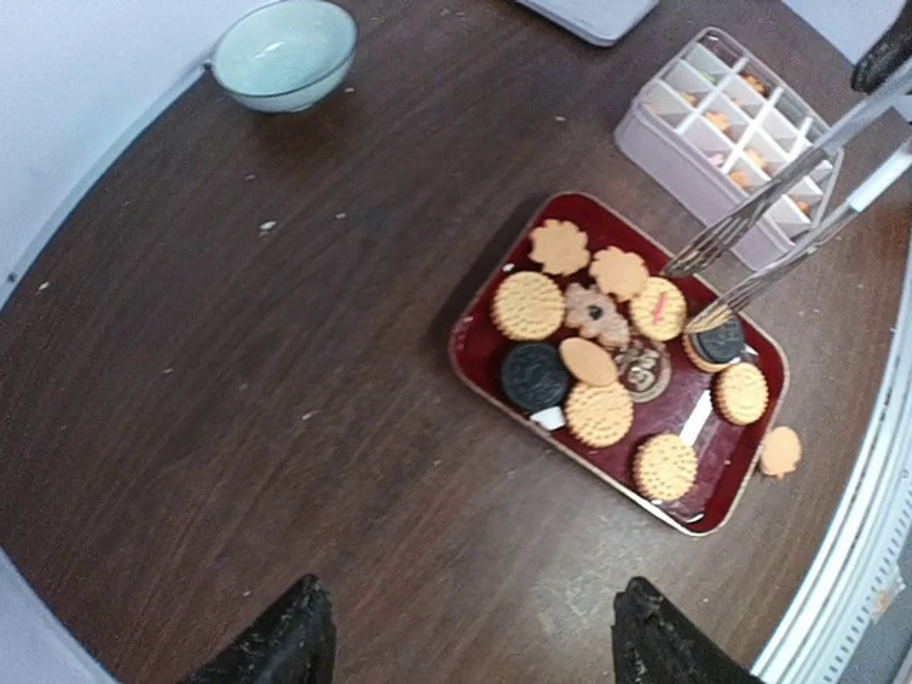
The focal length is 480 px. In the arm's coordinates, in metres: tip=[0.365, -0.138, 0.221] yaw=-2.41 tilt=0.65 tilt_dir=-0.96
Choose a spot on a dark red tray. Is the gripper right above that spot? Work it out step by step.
Dark red tray: at (478, 355)
Where the gripper would land: (441, 506)
Gap right in the picture ≈ 0.022 m
Gap up in the picture ≈ 0.100 m
Picture right, in the arm's axes = (cos(yaw), sin(yaw)) = (cos(-2.41), sin(-2.41)) = (-0.744, -0.668)
Picture up, in the arm's axes = (-sin(yaw), cos(yaw)) = (0.668, -0.744)
Move = gap right × picture right + gap up × picture up = 0.022 × (-0.744, -0.668) + 0.100 × (0.668, -0.744) = (0.050, -0.089) m
Target = tip + move = (0.365, -0.138) + (0.050, -0.089) = (0.415, -0.227) m
Distance to move = √(0.050² + (-0.089)²) = 0.102 m
Lined up (within 0.02 m)? 0.102 ≥ 0.02, so no
